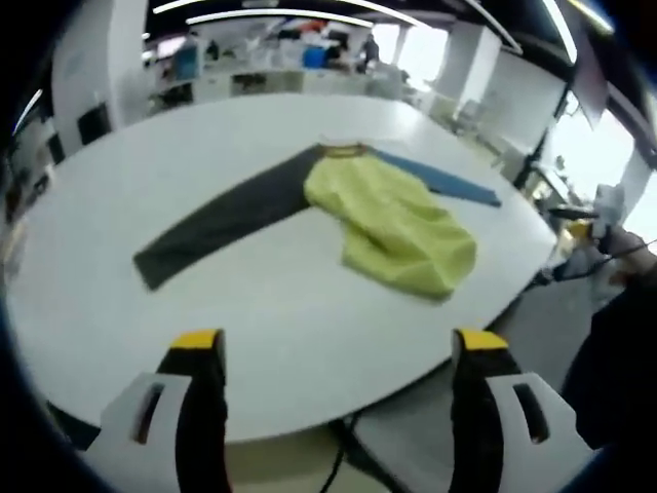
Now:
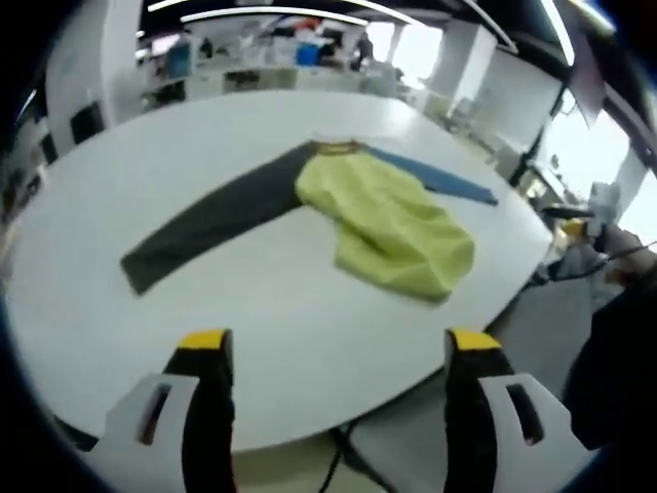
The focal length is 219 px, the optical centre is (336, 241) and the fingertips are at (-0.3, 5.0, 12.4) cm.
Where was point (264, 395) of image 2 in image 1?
[267, 390]
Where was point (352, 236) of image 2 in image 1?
[359, 237]
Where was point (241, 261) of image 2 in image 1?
[250, 260]
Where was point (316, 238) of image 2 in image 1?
[323, 238]
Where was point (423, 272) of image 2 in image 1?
[426, 271]
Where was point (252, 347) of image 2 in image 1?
[256, 343]
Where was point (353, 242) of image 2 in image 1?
[360, 243]
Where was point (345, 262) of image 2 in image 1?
[352, 261]
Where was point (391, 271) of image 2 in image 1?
[396, 270]
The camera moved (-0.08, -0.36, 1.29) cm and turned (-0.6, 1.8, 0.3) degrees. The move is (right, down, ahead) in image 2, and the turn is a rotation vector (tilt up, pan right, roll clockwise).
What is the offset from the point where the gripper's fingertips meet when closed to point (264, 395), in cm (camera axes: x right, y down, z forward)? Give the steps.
Same point in image 1: (267, 390)
Lens distortion: too large to triangulate
Depth ≈ 17.6 cm
Right of the camera ≈ -7.5 cm
Down from the camera ≈ 16.0 cm
From the fingertips = (right, down, depth) − fingertips = (-7.5, 16.0, 17.6) − (-0.3, 5.0, 12.4) = (-7.2, 11.0, 5.2) cm
Between the fingers? no
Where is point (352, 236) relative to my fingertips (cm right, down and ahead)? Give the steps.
Same point in image 1: (359, 237)
Lens distortion: small
With the camera's turn undone = (359, 237) rotated by (0.6, -1.8, -0.3) degrees = (352, 235)
Disparity in y = 235 − 236 = -1 px, too small to triangulate
Depth ≈ 32.8 cm
Right of the camera = (x − centre x) × depth / focal length = (352 − 336) × 32.8 / 219 = 2.4 cm
Down from the camera = (y − centre y) × depth / focal length = (236 − 241) × 32.8 / 219 = -0.7 cm
From the fingertips = (right, down, depth) − fingertips = (2.4, -0.7, 32.8) − (-0.3, 5.0, 12.4) = (2.7, -5.7, 20.4) cm
Between the fingers? no
